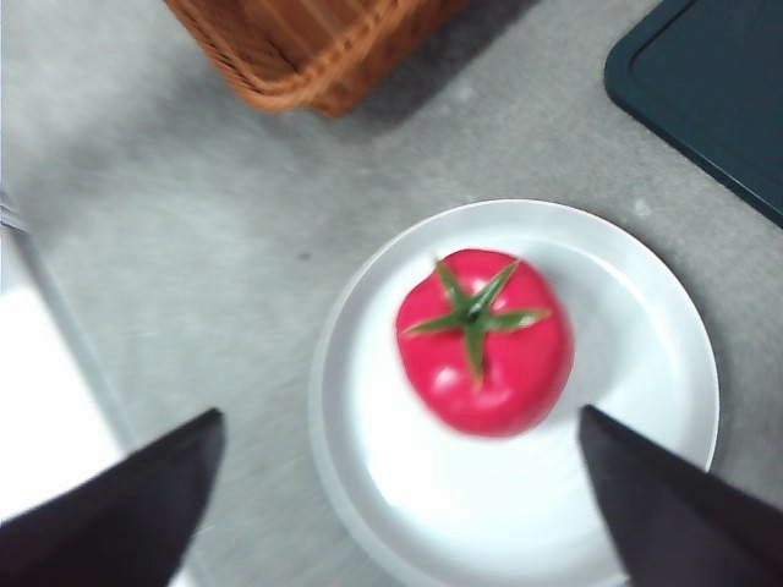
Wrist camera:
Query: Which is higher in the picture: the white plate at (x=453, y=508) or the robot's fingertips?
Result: The robot's fingertips.
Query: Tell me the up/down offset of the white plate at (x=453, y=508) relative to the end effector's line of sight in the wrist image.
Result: Down by 0.119 meters.
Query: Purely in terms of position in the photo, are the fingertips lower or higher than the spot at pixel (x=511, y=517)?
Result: Higher.
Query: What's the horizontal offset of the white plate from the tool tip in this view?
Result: Right by 0.024 meters.
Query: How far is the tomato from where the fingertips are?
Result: 0.106 meters.
